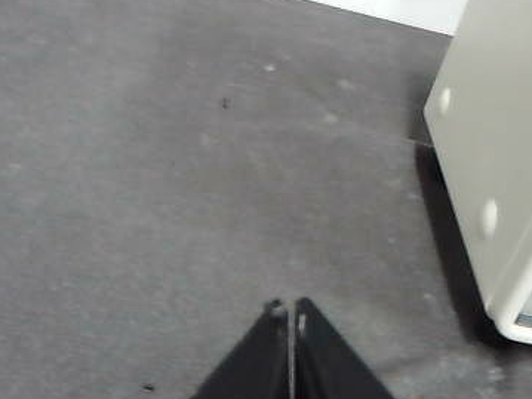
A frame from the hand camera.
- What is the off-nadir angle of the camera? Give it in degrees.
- 56°
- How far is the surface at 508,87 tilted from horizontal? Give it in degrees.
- 89°
